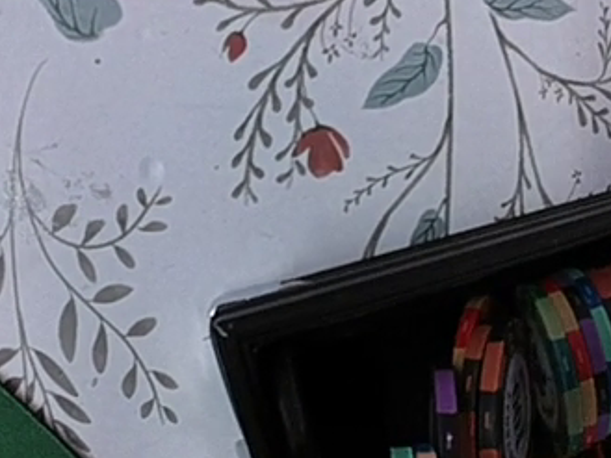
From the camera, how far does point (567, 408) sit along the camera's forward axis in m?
0.111

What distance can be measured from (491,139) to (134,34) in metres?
0.087

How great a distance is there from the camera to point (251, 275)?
0.139 meters

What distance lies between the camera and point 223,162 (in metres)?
0.136

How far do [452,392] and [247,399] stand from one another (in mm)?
37

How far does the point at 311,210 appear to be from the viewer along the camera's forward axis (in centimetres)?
14.1

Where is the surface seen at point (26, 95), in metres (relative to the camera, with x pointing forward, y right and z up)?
(0.126, -0.060, 0.028)

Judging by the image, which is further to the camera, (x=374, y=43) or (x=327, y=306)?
(x=374, y=43)

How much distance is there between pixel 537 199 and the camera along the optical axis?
0.153m

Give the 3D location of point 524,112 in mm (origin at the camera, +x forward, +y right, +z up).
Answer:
(150, 54, 30)

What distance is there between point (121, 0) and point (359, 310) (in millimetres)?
83

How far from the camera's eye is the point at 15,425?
12.8cm

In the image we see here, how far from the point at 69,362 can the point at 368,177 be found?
0.259 ft

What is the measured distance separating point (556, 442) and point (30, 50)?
5.44 inches

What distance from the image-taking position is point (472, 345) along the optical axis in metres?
0.116

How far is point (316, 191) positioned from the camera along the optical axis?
0.462ft

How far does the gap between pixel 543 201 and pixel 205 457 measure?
10.4cm

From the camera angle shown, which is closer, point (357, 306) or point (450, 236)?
point (357, 306)

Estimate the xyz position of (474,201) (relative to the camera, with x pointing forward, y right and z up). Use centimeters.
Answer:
(14.9, 4.1, 0.7)

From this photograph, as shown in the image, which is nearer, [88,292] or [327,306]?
[327,306]

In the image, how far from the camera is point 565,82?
152 mm
